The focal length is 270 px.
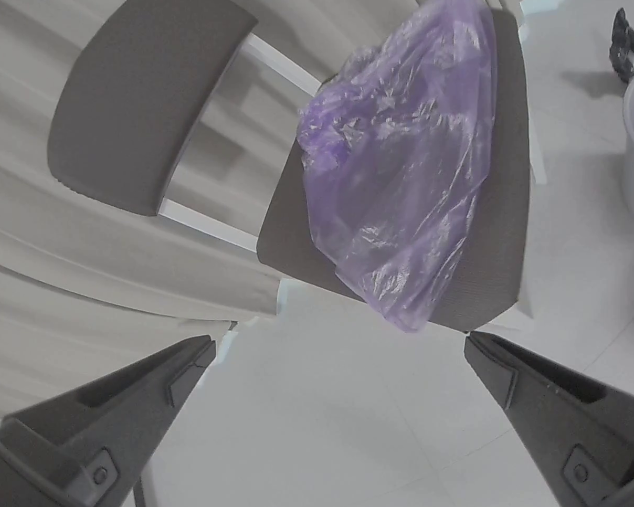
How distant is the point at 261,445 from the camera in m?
0.912

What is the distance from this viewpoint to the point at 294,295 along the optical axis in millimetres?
1014

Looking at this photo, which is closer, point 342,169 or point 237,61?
point 342,169

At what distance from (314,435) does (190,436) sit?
0.959 m

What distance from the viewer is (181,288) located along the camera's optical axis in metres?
0.797

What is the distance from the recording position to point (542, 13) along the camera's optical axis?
511mm

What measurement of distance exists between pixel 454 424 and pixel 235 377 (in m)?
0.910

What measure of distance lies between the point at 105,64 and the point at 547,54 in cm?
107.1

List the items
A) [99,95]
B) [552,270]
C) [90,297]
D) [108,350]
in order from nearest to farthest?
[99,95] → [552,270] → [90,297] → [108,350]

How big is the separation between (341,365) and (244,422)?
558mm

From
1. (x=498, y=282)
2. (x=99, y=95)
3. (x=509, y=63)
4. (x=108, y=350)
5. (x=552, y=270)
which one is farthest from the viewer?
(x=108, y=350)

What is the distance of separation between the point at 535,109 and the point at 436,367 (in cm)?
70.9

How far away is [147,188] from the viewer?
0.334 meters

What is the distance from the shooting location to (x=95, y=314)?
883 mm

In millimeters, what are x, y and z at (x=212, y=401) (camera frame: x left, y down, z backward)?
(502, 728, -1223)

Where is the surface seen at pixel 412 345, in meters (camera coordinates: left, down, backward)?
(-0.231, 0.232, -0.645)

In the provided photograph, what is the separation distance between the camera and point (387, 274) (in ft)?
0.622

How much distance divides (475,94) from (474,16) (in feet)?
0.385

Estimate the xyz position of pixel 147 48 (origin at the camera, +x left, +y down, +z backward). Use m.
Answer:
(0.260, -0.290, -0.292)

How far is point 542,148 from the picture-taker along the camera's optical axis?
50.4 centimetres

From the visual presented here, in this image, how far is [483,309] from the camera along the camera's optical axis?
0.576 ft

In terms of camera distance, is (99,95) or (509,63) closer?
(509,63)

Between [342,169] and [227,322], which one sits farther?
[227,322]
